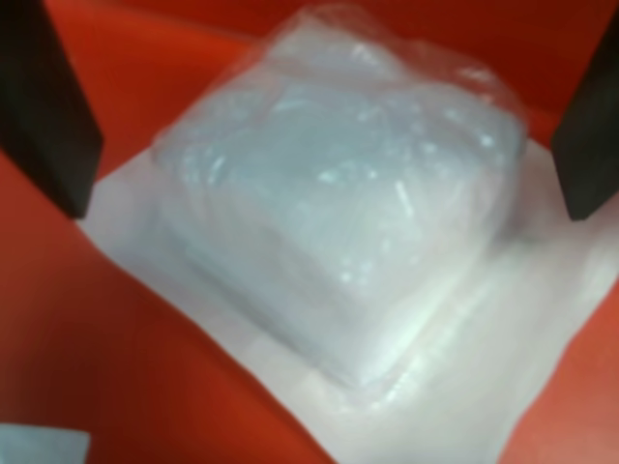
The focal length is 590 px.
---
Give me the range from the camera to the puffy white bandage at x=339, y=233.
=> Approximately 8.4 centimeters.
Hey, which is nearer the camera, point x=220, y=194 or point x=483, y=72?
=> Point x=220, y=194.
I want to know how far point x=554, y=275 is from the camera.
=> Approximately 10.0 centimeters.
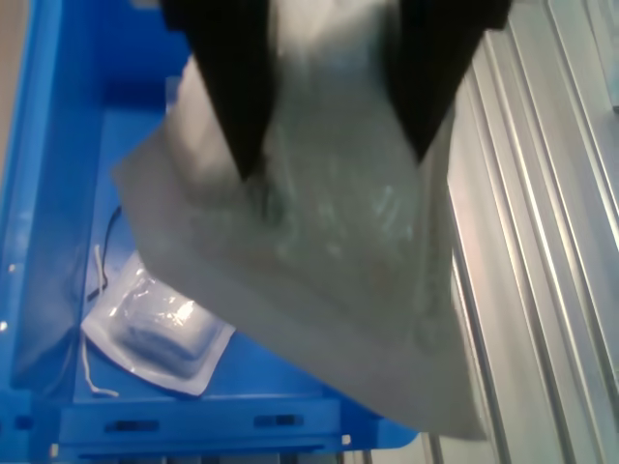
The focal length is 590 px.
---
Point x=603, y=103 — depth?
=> Approximately 44.7 centimeters.
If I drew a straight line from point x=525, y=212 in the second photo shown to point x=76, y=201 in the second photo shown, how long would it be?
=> Approximately 28.0 centimeters.
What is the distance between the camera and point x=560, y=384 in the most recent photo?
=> Approximately 35.8 centimeters.
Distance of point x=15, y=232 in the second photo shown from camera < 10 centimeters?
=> No.
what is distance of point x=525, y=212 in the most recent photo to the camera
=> Approximately 39.8 centimeters.
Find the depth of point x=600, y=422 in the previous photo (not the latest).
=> Approximately 9.2 centimeters.
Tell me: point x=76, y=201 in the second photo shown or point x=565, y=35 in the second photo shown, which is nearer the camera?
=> Point x=76, y=201 in the second photo shown.
